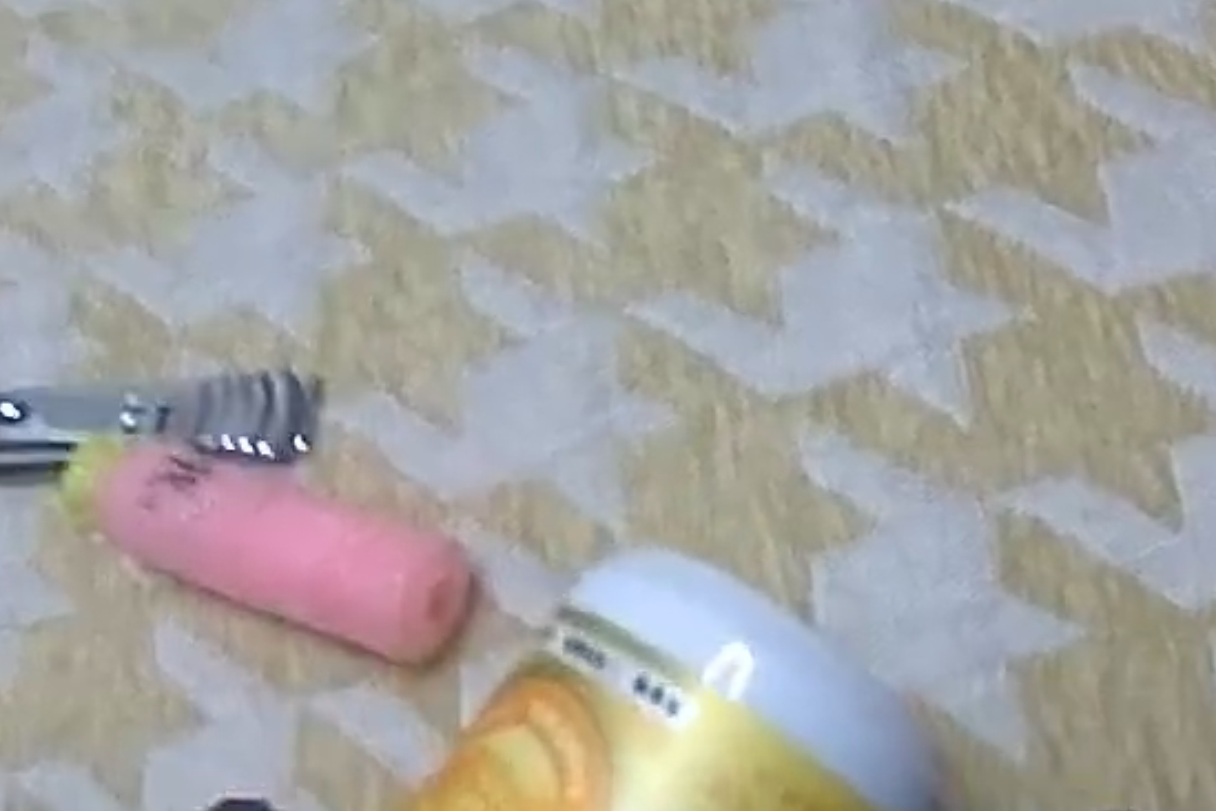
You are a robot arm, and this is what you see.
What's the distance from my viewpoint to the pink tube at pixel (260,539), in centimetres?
20.7 cm
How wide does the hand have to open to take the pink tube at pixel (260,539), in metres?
0.018 m
